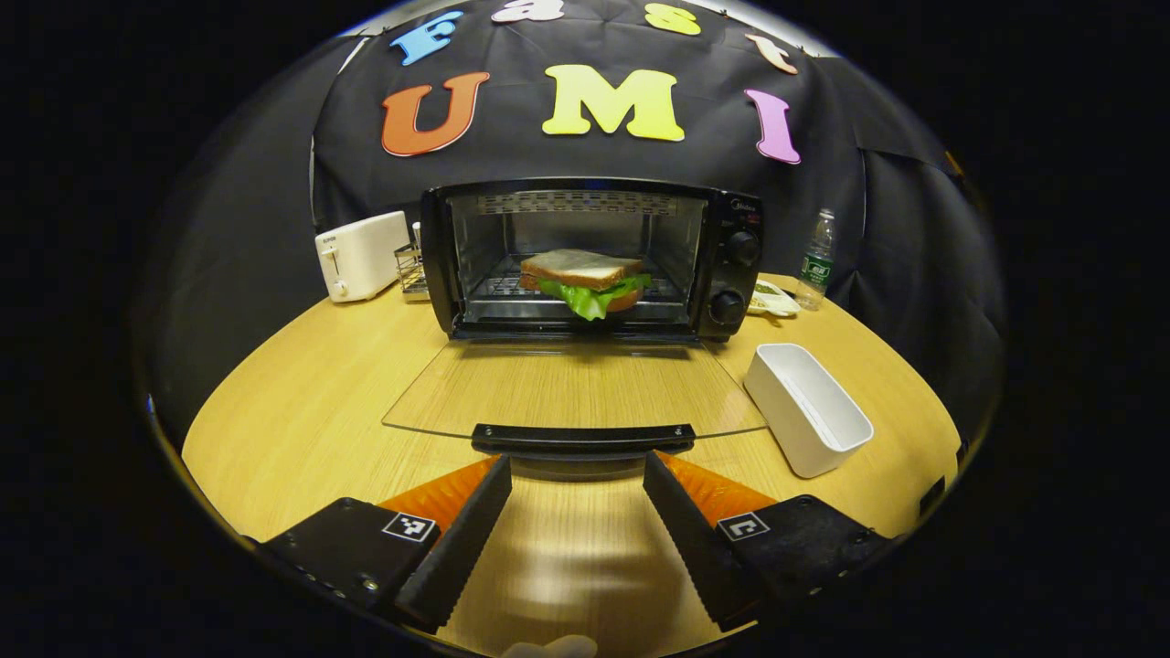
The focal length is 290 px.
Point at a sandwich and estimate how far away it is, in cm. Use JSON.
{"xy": [599, 281], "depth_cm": 25.8}
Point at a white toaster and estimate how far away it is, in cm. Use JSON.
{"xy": [355, 248], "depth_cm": 35.7}
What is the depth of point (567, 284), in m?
0.274
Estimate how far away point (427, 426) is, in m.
0.213
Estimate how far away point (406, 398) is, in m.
0.238
